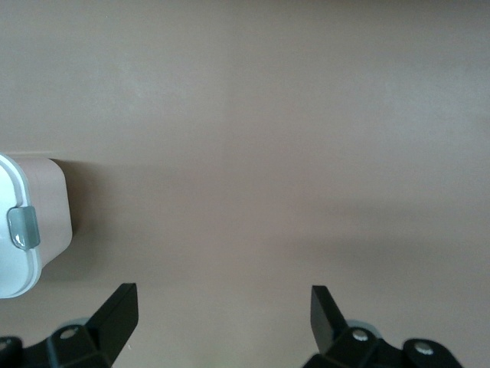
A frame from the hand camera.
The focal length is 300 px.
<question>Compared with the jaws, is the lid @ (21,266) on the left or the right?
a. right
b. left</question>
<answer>b. left</answer>
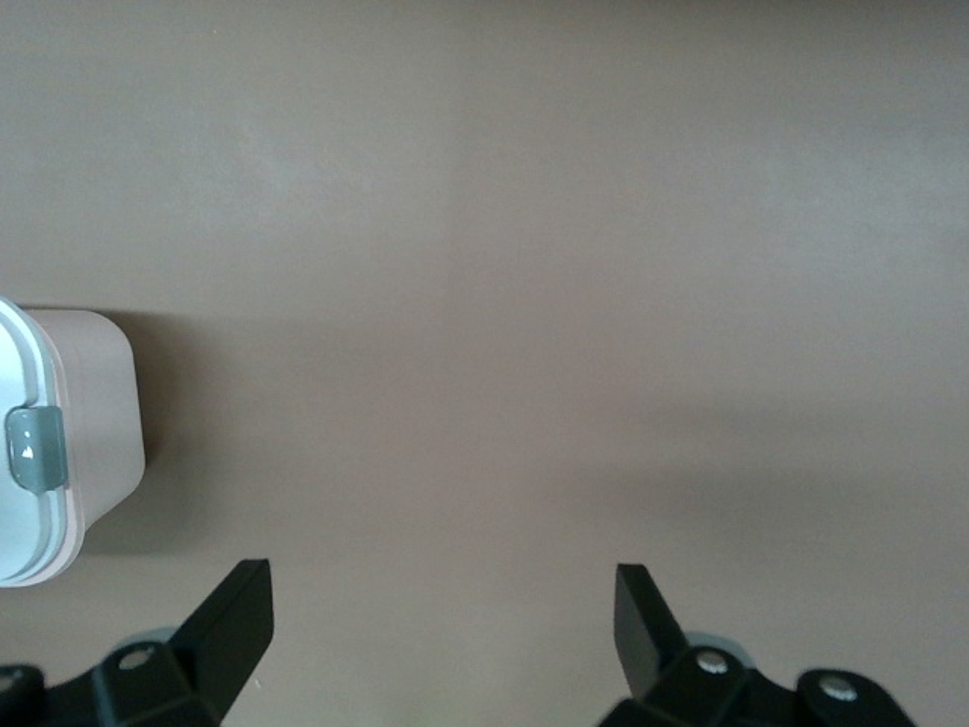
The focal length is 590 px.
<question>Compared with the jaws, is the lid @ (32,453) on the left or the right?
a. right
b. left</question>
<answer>b. left</answer>
